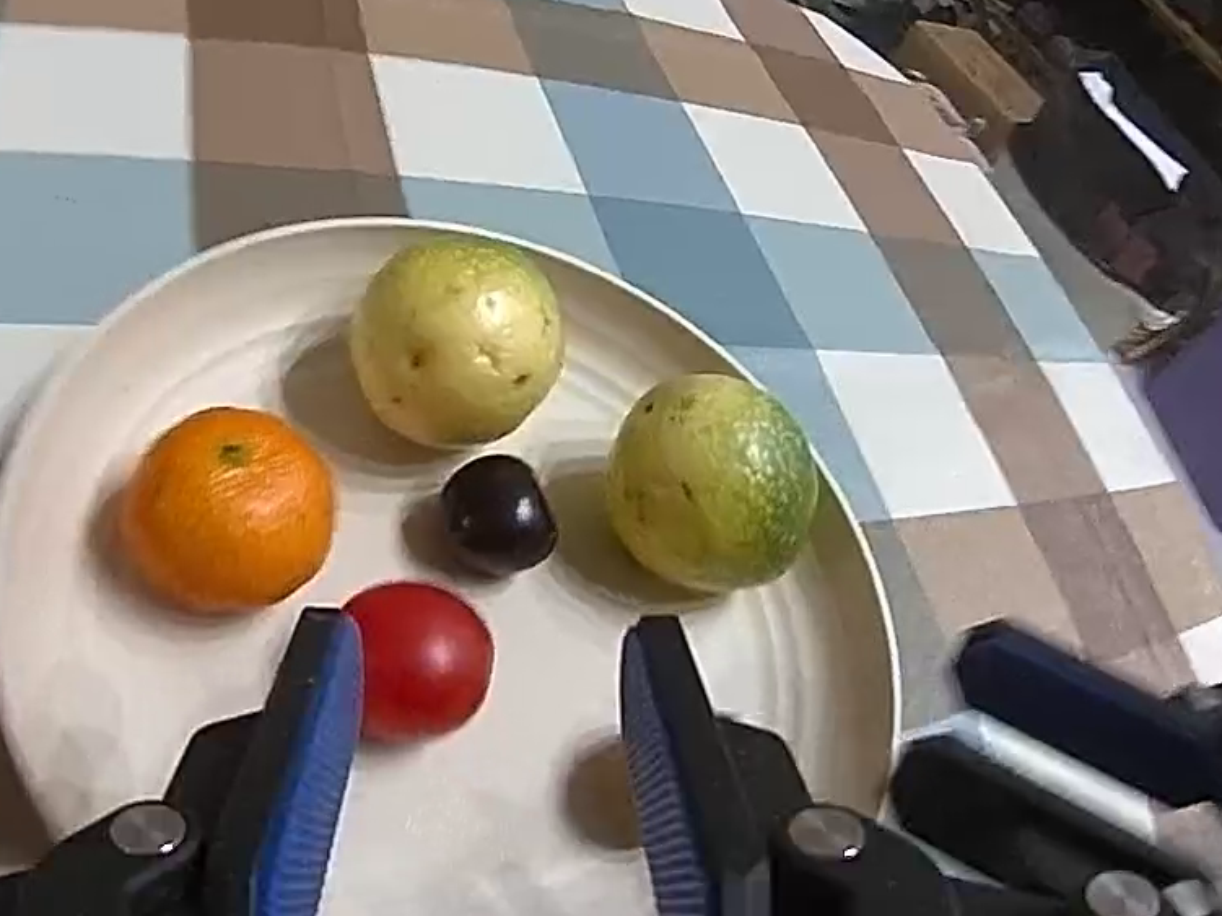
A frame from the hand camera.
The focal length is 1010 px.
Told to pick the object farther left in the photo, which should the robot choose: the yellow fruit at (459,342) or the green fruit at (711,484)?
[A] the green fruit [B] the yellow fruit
[B] the yellow fruit

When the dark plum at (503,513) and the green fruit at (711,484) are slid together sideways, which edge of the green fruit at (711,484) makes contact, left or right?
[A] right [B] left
[B] left

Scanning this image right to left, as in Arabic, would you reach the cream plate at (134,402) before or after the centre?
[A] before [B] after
[B] after

